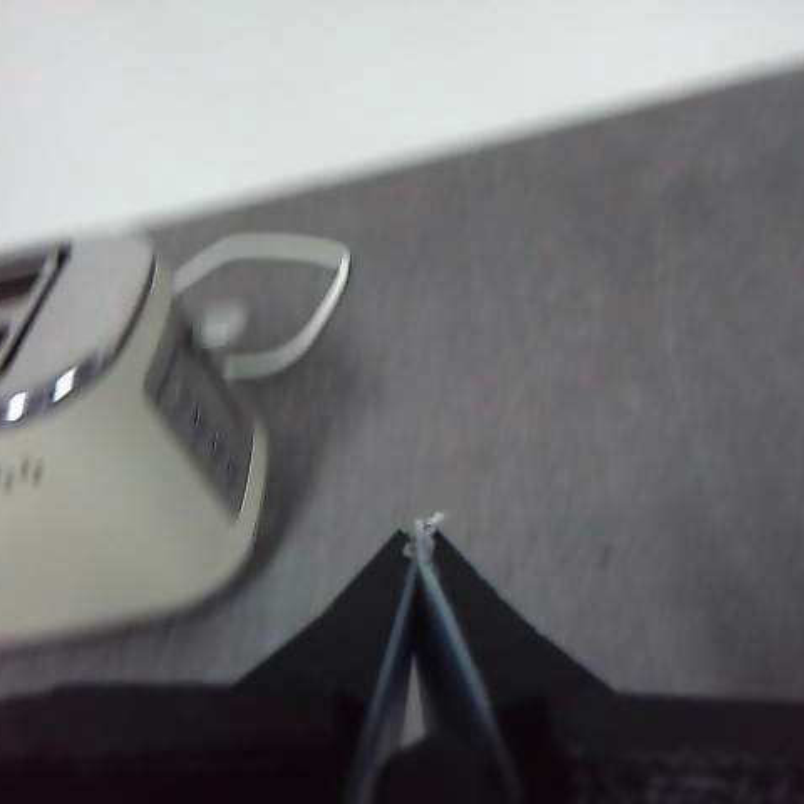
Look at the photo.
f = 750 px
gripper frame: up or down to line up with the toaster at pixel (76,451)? It's down in the gripper's frame.
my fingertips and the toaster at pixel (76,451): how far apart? About 247 millimeters straight-line.
